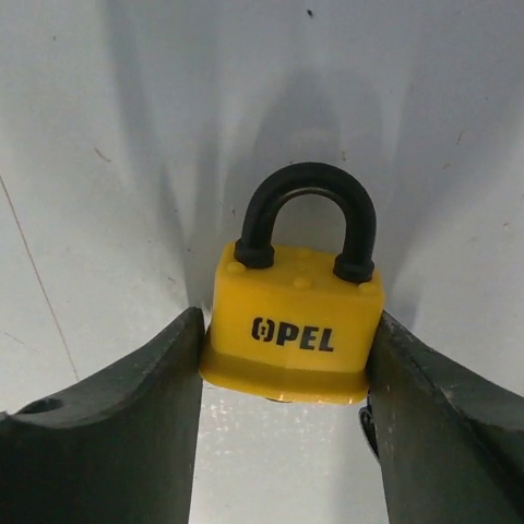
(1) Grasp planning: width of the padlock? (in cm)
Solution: 4 cm.
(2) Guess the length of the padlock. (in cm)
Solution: 6 cm.
